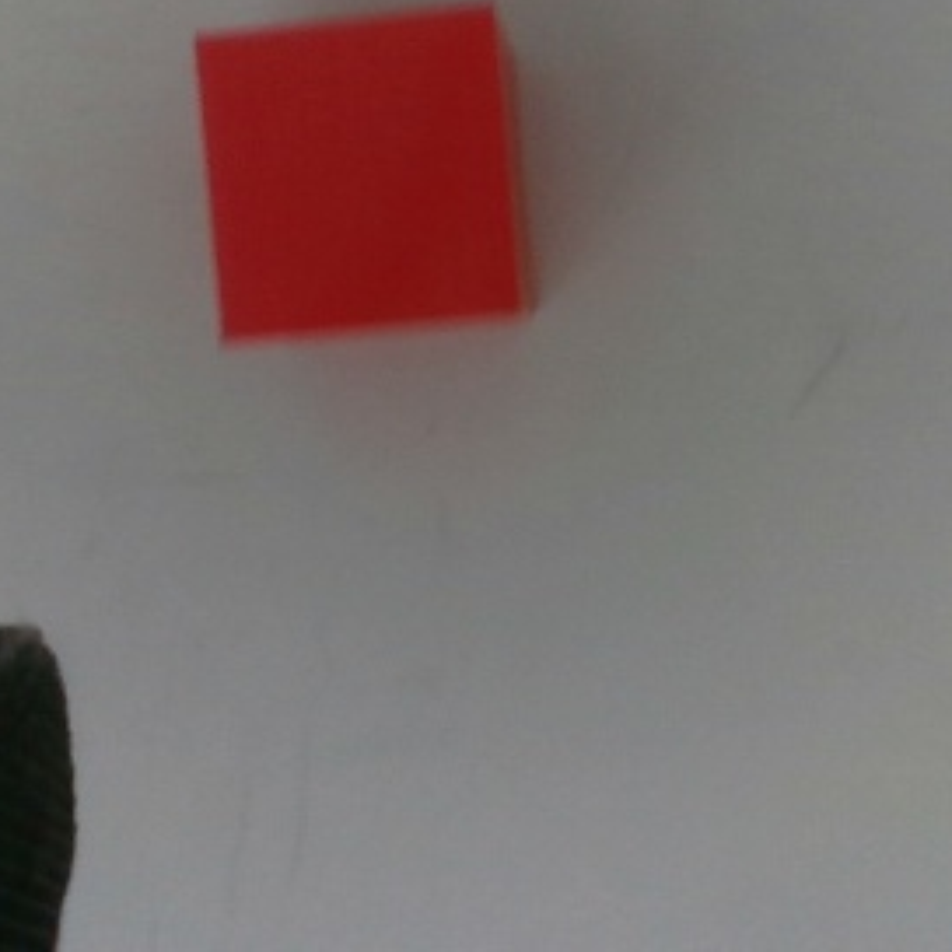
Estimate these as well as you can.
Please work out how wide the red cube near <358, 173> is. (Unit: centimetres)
4.7cm.
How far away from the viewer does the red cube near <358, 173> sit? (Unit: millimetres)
237mm.
